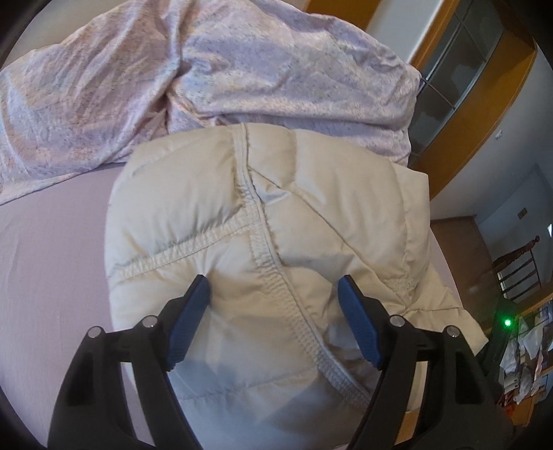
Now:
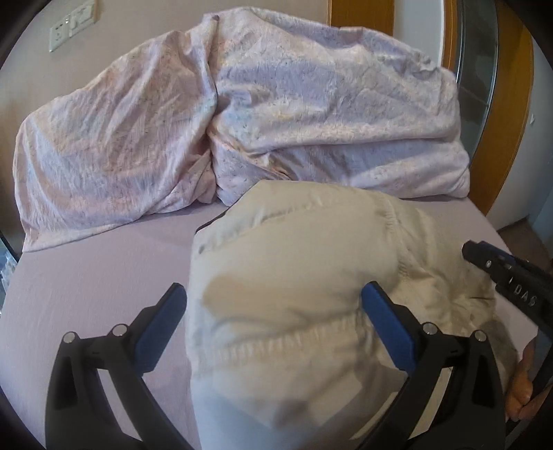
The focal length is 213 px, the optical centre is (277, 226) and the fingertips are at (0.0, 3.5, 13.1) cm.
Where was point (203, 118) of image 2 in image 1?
[164, 80]
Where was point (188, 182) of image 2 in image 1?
[143, 136]
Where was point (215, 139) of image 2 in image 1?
[172, 100]
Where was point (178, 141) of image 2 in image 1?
[139, 99]
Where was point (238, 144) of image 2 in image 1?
[192, 106]
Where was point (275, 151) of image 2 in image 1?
[222, 115]
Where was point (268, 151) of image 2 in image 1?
[216, 115]
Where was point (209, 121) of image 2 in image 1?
[169, 83]
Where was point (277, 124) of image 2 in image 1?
[228, 93]
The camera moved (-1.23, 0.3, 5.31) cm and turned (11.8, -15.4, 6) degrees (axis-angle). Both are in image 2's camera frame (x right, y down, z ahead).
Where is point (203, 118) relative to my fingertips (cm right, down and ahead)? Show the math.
Match in image 1: (164, 80)
Lens distortion: too large to triangulate
Depth ≈ 27.5 cm
Right of the camera ≈ -11.0 cm
Down from the camera ≈ -16.1 cm
From the fingertips = (right, down, depth) − fingertips = (-11.0, -16.1, 27.5) − (0.0, 3.5, 13.1) = (-11.0, -19.6, 14.4) cm
Between the fingers? no
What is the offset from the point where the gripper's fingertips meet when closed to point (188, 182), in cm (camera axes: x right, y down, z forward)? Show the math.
Match in image 1: (143, 136)
Lens distortion: too large to triangulate
Depth ≈ 29.4 cm
Right of the camera ≈ -13.3 cm
Down from the camera ≈ -6.5 cm
From the fingertips = (right, down, depth) − fingertips = (-13.3, -6.5, 29.4) − (0.0, 3.5, 13.1) = (-13.3, -10.0, 16.3) cm
Between the fingers? no
